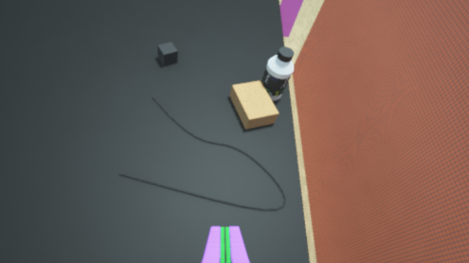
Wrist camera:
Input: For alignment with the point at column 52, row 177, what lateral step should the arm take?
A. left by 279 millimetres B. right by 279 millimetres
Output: A
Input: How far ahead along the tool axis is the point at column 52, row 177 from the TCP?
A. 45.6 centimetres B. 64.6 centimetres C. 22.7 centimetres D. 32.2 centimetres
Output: D
